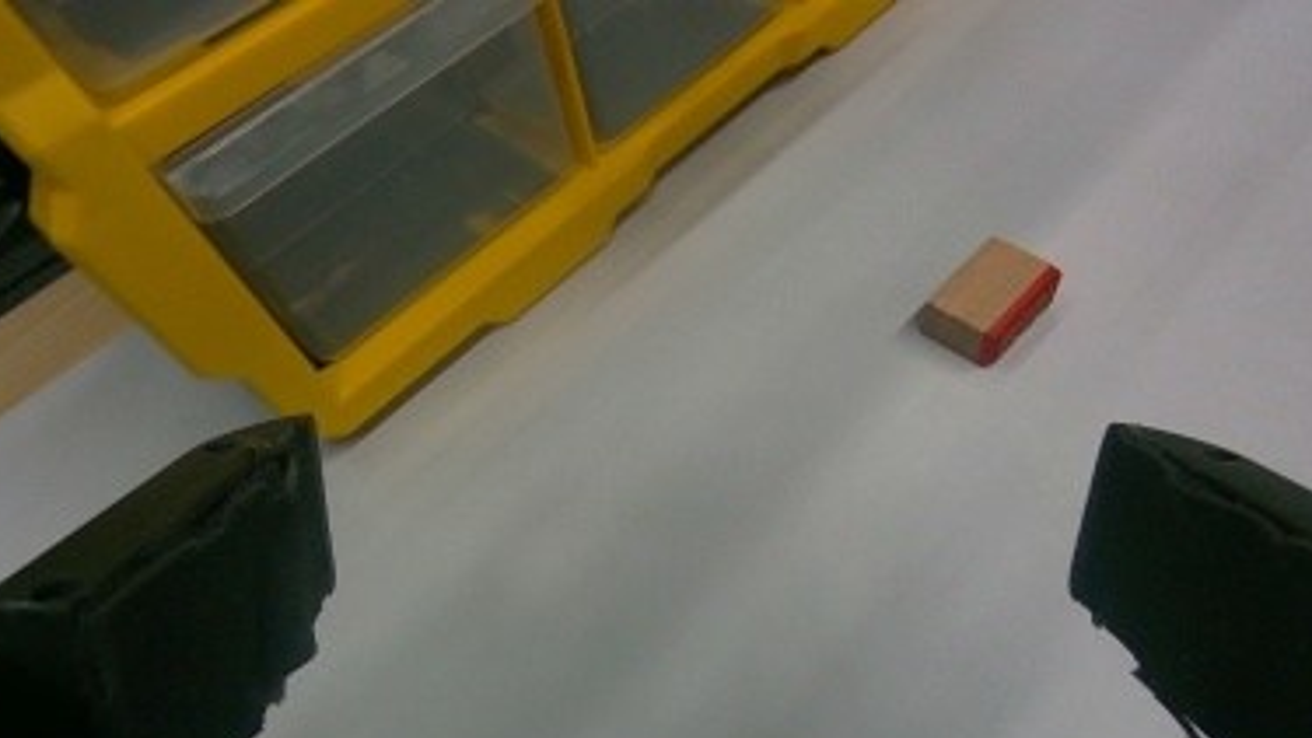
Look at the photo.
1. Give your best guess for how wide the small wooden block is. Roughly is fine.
From the image, the width of the small wooden block is estimated at 1 in.
